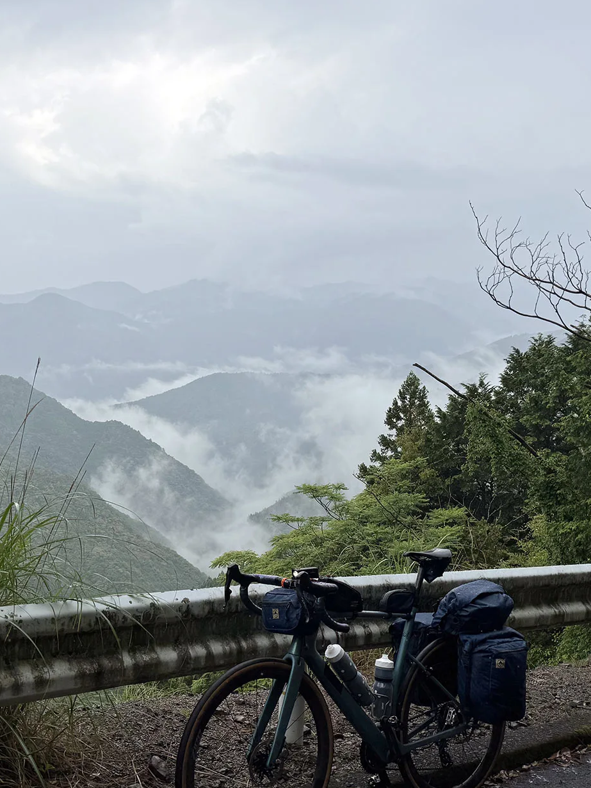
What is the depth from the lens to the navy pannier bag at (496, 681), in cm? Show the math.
Opposite edges: (493, 630), (493, 723)
Physical span across the view ≈ 36.2 cm
Span in the image = 723 - 630 = 93 px
Focal length ≈ 980 px
Depth = focal length × physical span / span in the image = 980 × 36.2 / 93 = 381.5 cm
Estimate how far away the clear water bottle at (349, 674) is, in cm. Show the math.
Opposite edges: (328, 645), (372, 703)
Physical span across the view ≈ 27.8 cm
Span in the image = √((372 - 328)² + (703 - 645)²) = 73 px
Depth = focal length × physical span / span in the image = 980 × 27.8 / 73 = 373.2 cm
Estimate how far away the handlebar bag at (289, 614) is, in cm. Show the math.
Opposite edges: (262, 622), (318, 622)
Physical span across the view ≈ 19.4 cm
Span in the image = 318 - 262 = 56 px
Depth = focal length × physical span / span in the image = 980 × 19.4 / 56 = 339.5 cm
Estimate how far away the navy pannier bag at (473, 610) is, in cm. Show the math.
Opposite edges: (435, 610), (513, 607)
Physical span across the view ≈ 30.9 cm
Span in the image = √((513 - 435)² + (610 - 607)²) = 78 px
Depth = focal length × physical span / span in the image = 980 × 30.9 / 78 = 388.2 cm
